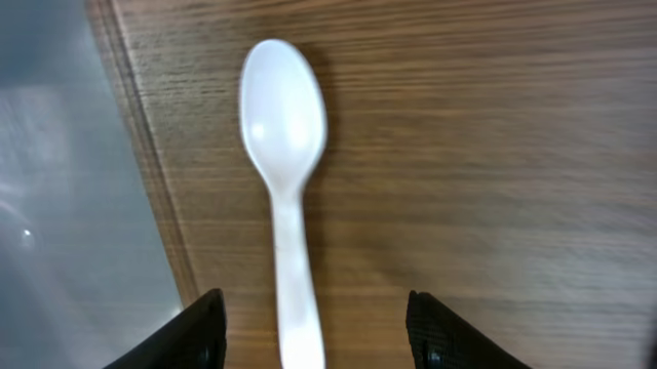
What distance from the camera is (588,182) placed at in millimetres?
128

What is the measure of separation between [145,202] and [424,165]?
129mm

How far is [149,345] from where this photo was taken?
0.061 m

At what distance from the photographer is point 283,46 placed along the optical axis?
0.390 feet

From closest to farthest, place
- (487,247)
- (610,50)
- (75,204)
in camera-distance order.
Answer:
(610,50), (487,247), (75,204)

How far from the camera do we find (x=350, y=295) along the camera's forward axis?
0.157 metres

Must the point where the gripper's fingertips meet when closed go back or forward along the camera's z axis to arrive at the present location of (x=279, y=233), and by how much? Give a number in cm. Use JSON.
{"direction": "forward", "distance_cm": 4.8}

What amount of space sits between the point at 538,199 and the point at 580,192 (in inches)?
0.60

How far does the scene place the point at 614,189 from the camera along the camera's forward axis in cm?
12.7

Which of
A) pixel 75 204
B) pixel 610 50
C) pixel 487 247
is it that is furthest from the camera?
pixel 75 204

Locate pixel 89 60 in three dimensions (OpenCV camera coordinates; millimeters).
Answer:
(-101, -52, 141)

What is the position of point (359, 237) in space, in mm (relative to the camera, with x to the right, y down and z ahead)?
(15, 24, 148)

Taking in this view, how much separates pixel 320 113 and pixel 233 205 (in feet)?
0.198

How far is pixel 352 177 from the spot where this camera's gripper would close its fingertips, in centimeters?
6.0

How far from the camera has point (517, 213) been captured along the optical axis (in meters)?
0.135

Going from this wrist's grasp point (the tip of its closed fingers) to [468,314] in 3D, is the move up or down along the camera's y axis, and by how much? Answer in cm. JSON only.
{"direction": "down", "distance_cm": 2.5}

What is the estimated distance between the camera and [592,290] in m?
0.140

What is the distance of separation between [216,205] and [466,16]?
127 millimetres

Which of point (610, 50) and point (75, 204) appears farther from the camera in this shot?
point (75, 204)

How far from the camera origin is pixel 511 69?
12.0 centimetres

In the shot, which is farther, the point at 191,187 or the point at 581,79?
the point at 191,187

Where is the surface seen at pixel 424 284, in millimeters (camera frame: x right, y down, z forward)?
(45, 46, 150)

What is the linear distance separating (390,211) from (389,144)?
0.029m

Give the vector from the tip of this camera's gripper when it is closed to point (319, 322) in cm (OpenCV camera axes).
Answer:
(-0.3, 3.4, 6.8)

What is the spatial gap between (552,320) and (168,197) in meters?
0.183

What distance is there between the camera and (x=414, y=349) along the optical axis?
91 millimetres

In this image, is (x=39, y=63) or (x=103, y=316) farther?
(x=103, y=316)
